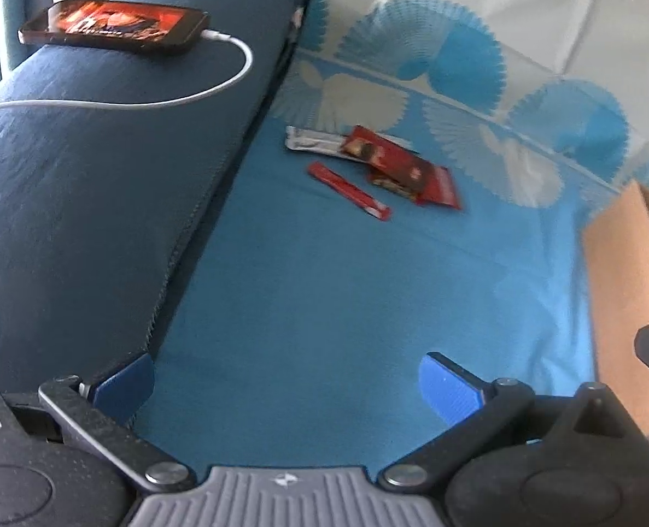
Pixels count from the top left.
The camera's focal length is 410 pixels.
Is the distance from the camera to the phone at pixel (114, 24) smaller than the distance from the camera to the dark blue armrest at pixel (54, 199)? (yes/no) no
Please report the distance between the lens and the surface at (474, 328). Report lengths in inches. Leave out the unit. 16.4
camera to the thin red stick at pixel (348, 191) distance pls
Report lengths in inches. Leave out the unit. 18.2
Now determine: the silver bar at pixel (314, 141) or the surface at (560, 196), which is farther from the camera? surface at (560, 196)
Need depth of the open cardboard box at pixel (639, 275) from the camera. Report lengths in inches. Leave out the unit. 15.9
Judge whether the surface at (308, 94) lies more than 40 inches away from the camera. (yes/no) no
